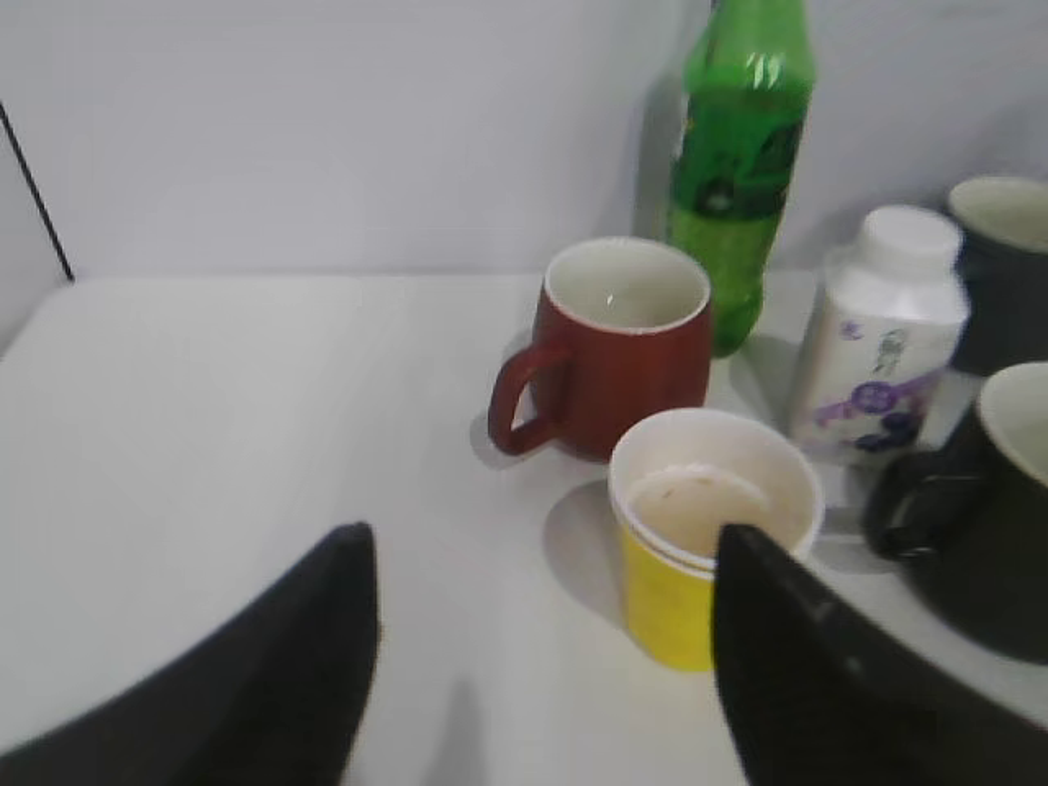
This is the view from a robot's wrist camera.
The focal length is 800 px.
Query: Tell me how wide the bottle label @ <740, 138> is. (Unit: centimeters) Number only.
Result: 5
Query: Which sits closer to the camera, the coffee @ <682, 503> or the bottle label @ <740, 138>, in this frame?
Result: coffee
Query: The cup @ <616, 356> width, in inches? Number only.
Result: 3
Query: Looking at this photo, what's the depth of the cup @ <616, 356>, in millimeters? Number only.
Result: 356
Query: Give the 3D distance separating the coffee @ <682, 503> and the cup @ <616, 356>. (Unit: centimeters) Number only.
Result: 7
